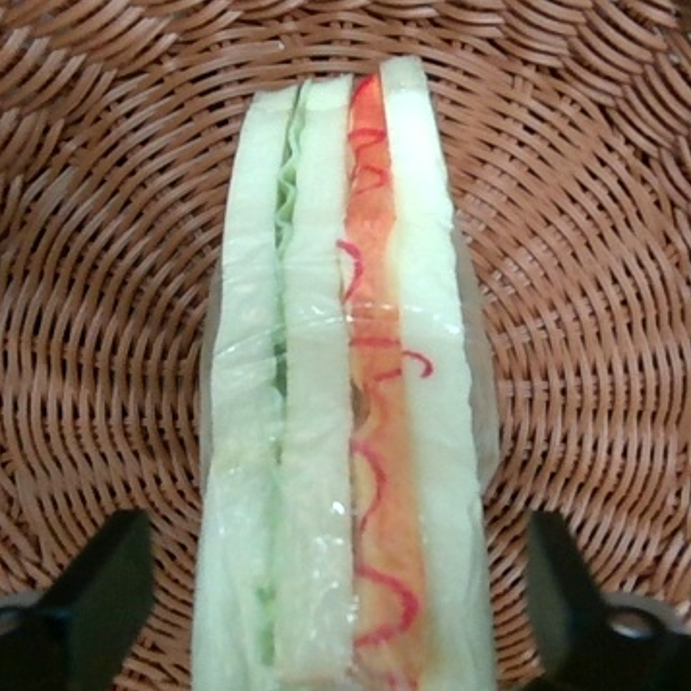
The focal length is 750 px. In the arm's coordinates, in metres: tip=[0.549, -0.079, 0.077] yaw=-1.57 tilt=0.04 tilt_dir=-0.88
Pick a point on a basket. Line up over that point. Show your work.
Basket: at (6, 300)
Spot straight below the gripper: (344, 533)
Error right in the picture ~ -0.100 m
Error up in the picture ~ 0.043 m
Picture right, in the arm's axes = (cos(yaw), sin(yaw)) = (cos(-1.57), sin(-1.57)) = (0.001, -1.000)
Picture up, in the arm's axes = (-sin(yaw), cos(yaw)) = (1.000, 0.001)
Move = error right * picture right + error up * picture up = -0.100 * (0.001, -1.000) + 0.043 * (1.000, 0.001) = (0.043, 0.100) m
Target = tip + move = (0.549, -0.079) + (0.043, 0.100) = (0.592, 0.021) m
Length of the move = sqrt(0.043**2 + 0.100**2) = 0.109 m
Lined up to begin with (within 0.02 m)? 0.109 >= 0.02, so no
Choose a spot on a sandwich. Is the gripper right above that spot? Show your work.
Sandwich: at (347, 401)
Spot straight below the gripper: (344, 533)
Error right in the picture ~ 0.003 m
Error up in the picture ~ 0.037 m
Picture right, in the arm's axes = (cos(yaw), sin(yaw)) = (cos(-1.57), sin(-1.57)) = (0.001, -1.000)
Picture up, in the arm's axes = (-sin(yaw), cos(yaw)) = (1.000, 0.001)
Move = error right * picture right + error up * picture up = 0.003 * (0.001, -1.000) + 0.037 * (1.000, 0.001) = (0.037, -0.003) m
Target = tip + move = (0.549, -0.079) + (0.037, -0.003) = (0.586, -0.082) m
Length of the move = sqrt(0.037**2 + (-0.003)**2) = 0.037 m
Lined up (within 0.02 m)? 0.037 >= 0.02, so no
